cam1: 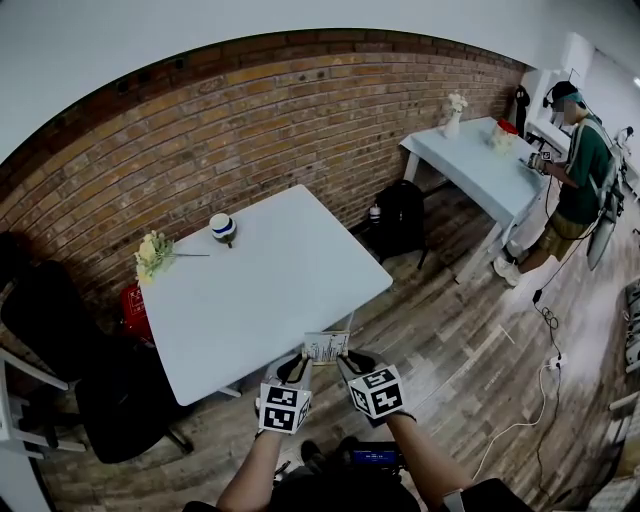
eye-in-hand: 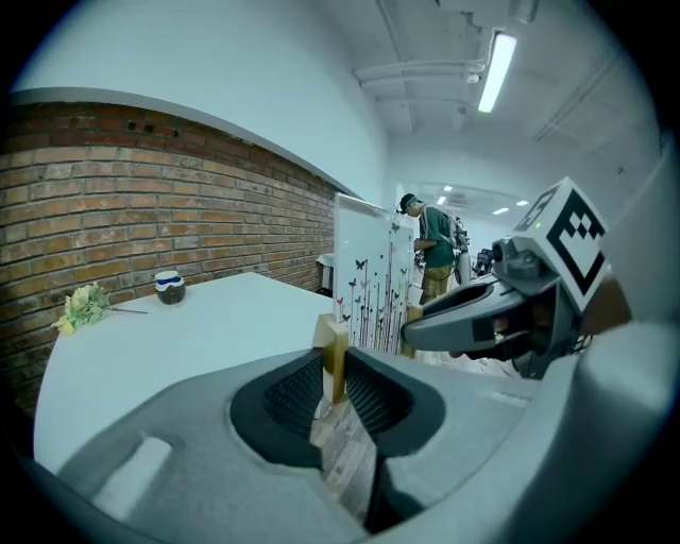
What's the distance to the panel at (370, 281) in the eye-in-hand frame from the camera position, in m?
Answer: roughly 0.12 m
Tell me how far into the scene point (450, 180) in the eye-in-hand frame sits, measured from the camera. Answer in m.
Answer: roughly 2.31 m
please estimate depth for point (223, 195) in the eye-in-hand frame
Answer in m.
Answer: roughly 0.64 m
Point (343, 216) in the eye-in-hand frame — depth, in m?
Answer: roughly 0.11 m
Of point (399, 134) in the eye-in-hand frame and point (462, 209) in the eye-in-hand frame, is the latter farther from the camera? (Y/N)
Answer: Y
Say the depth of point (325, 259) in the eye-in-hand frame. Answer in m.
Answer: roughly 1.51 m
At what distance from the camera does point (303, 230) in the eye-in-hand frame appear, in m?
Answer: roughly 1.24 m
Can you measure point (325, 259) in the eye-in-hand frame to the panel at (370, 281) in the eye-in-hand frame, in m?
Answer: roughly 1.40 m
